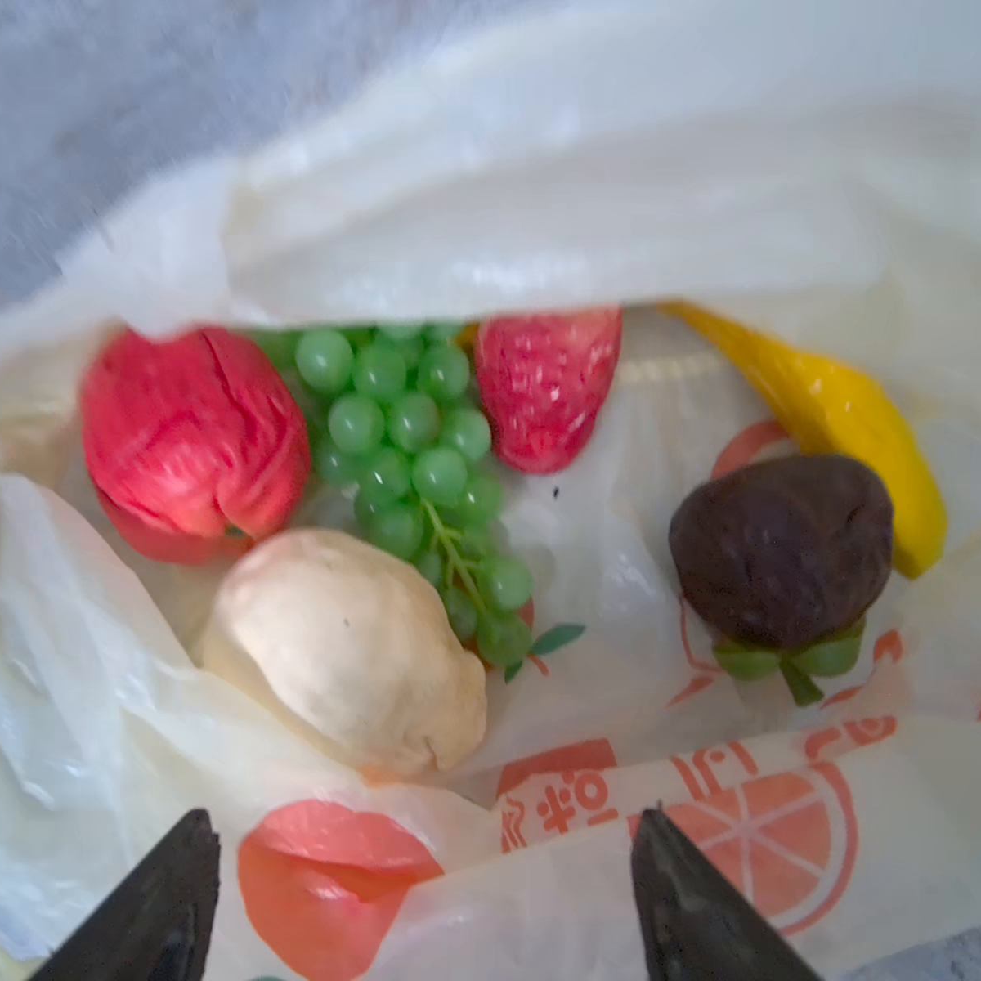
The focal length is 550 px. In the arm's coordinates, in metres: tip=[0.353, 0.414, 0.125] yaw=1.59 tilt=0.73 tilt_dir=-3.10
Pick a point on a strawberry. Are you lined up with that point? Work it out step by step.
Strawberry: pixel (546, 391)
Where the gripper would land if lowered straight down: (417, 784)
Offset right in the picture ≈ 0.044 m
Offset up in the picture ≈ 0.114 m
Picture right, in the arm's axes = (cos(yaw), sin(yaw)) = (cos(1.59), sin(1.59)) = (-0.019, 1.000)
Picture up, in the arm's axes = (-sin(yaw), cos(yaw)) = (-1.000, -0.019)
Move = offset right × picture right + offset up × picture up = 0.044 × (-0.019, 1.000) + 0.114 × (-1.000, -0.019) = (-0.115, 0.042) m
Target = tip + move = (0.353, 0.414) + (-0.115, 0.042) = (0.238, 0.456) m
Distance to move = √((-0.115)² + 0.042²) = 0.122 m
Lined up (within 0.02 m)? 0.122 ≥ 0.02, so no
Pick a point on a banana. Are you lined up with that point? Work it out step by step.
Banana: pixel (853, 426)
Where the gripper would land if lowered straight down: (417, 784)
Offset right in the picture ≈ 0.150 m
Offset up in the picture ≈ 0.104 m
Picture right, in the arm's axes = (cos(yaw), sin(yaw)) = (cos(1.59), sin(1.59)) = (-0.019, 1.000)
Picture up, in the arm's axes = (-sin(yaw), cos(yaw)) = (-1.000, -0.019)
Move = offset right × picture right + offset up × picture up = 0.150 × (-0.019, 1.000) + 0.104 × (-1.000, -0.019) = (-0.107, 0.148) m
Target = tip + move = (0.353, 0.414) + (-0.107, 0.148) = (0.246, 0.562) m
Distance to move = √((-0.107)² + 0.148²) = 0.183 m
Lined up (within 0.02 m)? 0.183 ≥ 0.02, so no
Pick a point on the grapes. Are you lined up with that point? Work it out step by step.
Grapes: pixel (409, 442)
Where the gripper would land if lowered straight down: (417, 784)
Offset right in the picture ≈ -0.002 m
Offset up in the picture ≈ 0.097 m
Picture right, in the arm's axes = (cos(yaw), sin(yaw)) = (cos(1.59), sin(1.59)) = (-0.019, 1.000)
Picture up, in the arm's axes = (-sin(yaw), cos(yaw)) = (-1.000, -0.019)
Move = offset right × picture right + offset up × picture up = -0.002 × (-0.019, 1.000) + 0.097 × (-1.000, -0.019) = (-0.097, -0.004) m
Target = tip + move = (0.353, 0.414) + (-0.097, -0.004) = (0.256, 0.410) m
Distance to move = √((-0.097)² + (-0.004)²) = 0.097 m
Lined up (within 0.02 m)? 0.097 ≥ 0.02, so no
